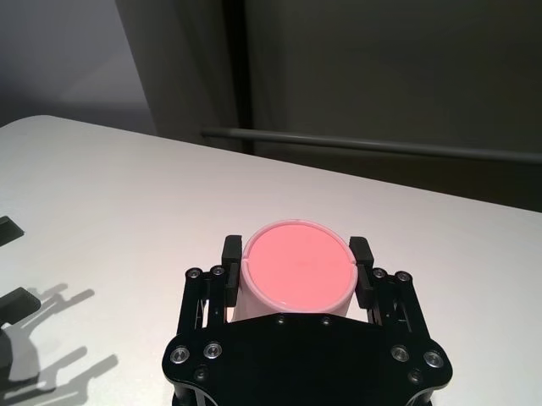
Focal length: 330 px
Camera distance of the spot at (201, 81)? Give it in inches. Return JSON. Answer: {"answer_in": 29.8}
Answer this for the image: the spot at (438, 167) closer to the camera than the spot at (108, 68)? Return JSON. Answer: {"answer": false}
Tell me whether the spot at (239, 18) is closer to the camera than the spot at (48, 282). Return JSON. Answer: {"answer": false}
